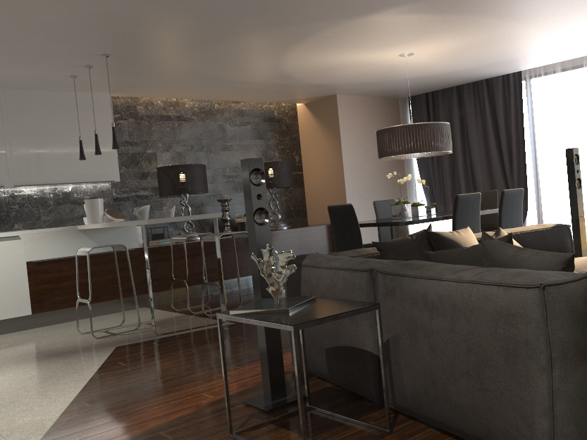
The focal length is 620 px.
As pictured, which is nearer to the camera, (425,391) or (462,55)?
(425,391)

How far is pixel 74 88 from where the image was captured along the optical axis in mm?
7140

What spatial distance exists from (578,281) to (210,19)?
3743 millimetres

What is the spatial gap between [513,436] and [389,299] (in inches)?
33.0

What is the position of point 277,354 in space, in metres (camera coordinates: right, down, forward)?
(-0.08, 0.70, 3.26)

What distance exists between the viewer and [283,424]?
2921 millimetres

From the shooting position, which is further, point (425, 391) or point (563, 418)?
point (425, 391)

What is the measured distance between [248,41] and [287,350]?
2.81 m

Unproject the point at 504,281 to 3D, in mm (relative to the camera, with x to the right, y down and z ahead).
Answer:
(750, 222, 2136)

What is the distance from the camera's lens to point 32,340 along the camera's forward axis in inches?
237

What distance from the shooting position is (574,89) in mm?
7773

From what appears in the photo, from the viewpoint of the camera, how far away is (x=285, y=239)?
8425 millimetres

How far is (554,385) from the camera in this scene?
1960 millimetres

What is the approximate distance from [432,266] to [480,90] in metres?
6.69

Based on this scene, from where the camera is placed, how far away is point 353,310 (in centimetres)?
253

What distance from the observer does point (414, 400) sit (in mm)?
2629

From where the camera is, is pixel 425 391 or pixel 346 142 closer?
pixel 425 391

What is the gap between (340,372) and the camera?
10.6 ft

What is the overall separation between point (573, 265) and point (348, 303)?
0.96 m

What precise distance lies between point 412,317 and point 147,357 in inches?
107

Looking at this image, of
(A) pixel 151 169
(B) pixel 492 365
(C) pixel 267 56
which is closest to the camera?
(B) pixel 492 365

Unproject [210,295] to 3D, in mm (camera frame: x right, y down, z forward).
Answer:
(-1002, 921, 7800)

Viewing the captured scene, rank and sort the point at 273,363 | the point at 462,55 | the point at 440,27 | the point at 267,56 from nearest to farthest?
the point at 273,363
the point at 440,27
the point at 267,56
the point at 462,55
